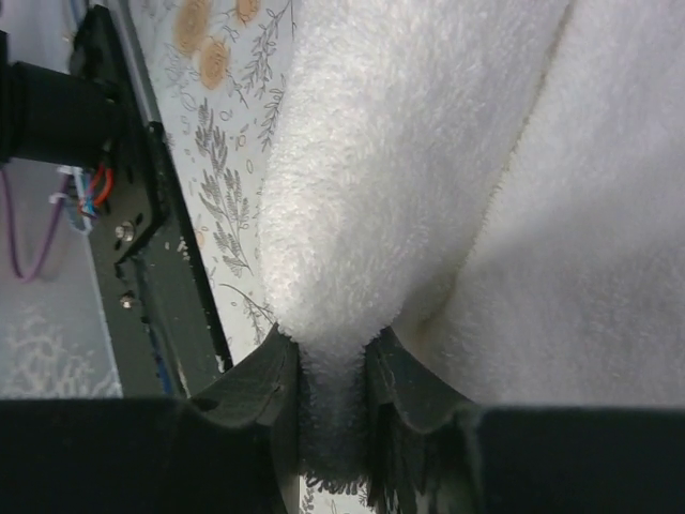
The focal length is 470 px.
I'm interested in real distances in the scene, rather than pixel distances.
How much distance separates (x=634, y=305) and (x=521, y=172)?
0.175 ft

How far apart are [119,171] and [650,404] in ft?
1.090

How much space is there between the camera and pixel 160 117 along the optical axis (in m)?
0.324

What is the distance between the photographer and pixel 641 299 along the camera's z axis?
13.6 cm

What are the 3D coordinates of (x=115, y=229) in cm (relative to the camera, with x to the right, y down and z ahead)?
(-16.2, -1.9, 32.8)

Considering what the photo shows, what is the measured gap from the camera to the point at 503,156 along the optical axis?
0.153m

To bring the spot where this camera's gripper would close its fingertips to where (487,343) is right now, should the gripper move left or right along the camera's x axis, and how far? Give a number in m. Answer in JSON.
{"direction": "right", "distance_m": 0.054}

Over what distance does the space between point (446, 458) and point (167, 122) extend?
31.3cm

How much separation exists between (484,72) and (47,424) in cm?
13.7

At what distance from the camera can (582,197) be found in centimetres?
14.6

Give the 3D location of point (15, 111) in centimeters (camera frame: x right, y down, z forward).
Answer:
(-20.2, -9.0, 28.3)

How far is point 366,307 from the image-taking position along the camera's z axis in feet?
0.397

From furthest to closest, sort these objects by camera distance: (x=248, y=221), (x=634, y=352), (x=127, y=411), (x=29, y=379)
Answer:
(x=29, y=379) > (x=248, y=221) > (x=634, y=352) > (x=127, y=411)

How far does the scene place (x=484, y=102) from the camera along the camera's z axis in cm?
13.9

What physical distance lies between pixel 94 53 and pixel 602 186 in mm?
369

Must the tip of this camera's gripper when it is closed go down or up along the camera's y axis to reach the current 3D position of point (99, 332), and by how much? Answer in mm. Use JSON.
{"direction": "down", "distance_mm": 40}

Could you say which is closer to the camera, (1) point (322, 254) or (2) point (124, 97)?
(1) point (322, 254)

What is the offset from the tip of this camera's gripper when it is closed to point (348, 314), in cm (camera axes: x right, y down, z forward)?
(0.4, -0.5, -3.1)

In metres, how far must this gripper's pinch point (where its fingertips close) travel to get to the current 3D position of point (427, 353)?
0.048

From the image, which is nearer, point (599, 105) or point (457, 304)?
point (599, 105)

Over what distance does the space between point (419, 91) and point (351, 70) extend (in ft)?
0.065

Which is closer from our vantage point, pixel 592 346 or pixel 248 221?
pixel 592 346

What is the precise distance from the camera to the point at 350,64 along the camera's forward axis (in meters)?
0.131

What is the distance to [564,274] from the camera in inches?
5.92

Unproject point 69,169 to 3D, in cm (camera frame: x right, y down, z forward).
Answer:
(-24.3, -7.7, 40.8)

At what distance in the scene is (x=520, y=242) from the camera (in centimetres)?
15.8

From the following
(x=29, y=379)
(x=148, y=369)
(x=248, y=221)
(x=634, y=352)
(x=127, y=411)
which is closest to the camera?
(x=127, y=411)
